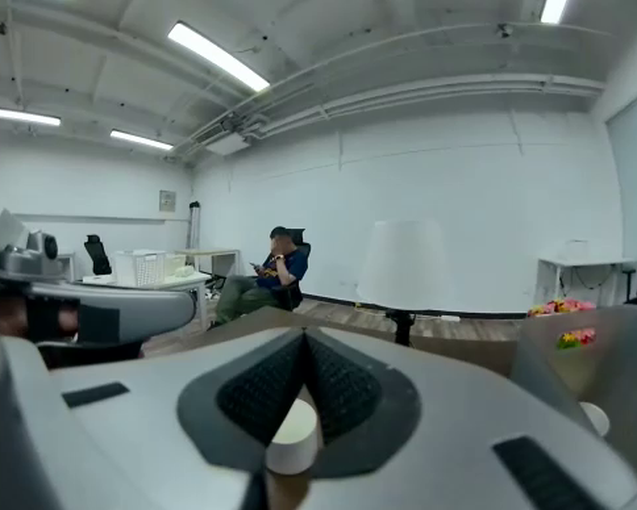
Measured in 3D, the distance from the point at (456, 111) to the point at (349, 225) is 2.16 meters.
Comparing the point at (177, 351) with the point at (456, 111), the object at greater depth is the point at (456, 111).
A string stretched from the point at (324, 136) to the point at (361, 310) would measure 2.69 meters.
Looking through the camera, the point at (349, 225) is about 2.75 meters away.
The distance between the lens and the point at (361, 310) is 2.67 meters.
Looking through the camera, the point at (303, 281) is about 3.21 meters away.
